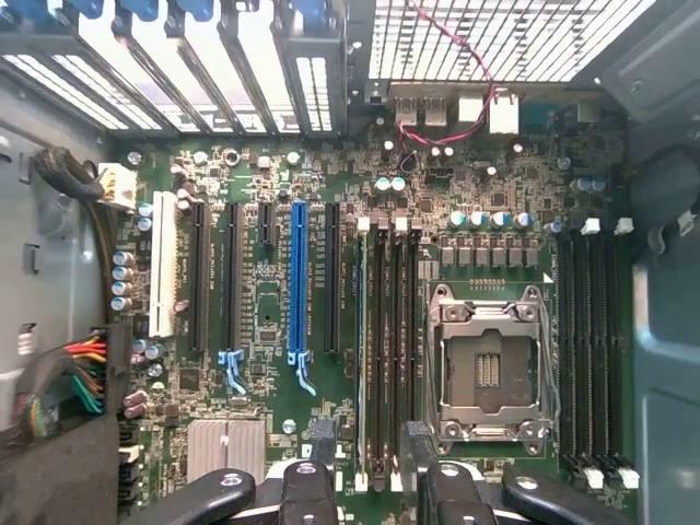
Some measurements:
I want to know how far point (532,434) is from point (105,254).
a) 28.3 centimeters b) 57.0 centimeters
a
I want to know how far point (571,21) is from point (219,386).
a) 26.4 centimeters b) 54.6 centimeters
a
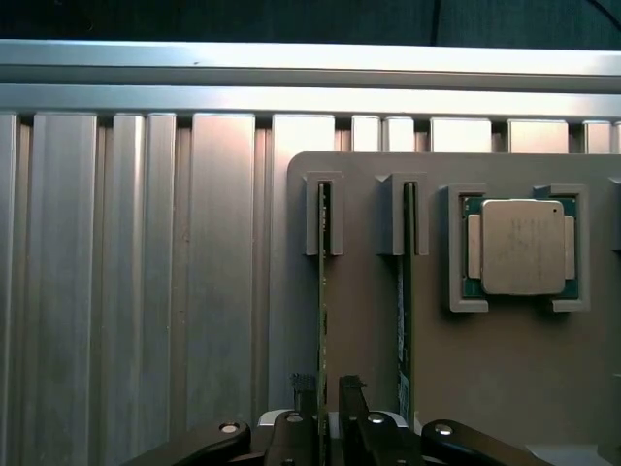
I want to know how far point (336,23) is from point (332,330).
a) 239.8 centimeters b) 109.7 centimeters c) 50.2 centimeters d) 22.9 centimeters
b
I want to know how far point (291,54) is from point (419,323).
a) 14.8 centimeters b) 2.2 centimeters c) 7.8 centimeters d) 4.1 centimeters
a
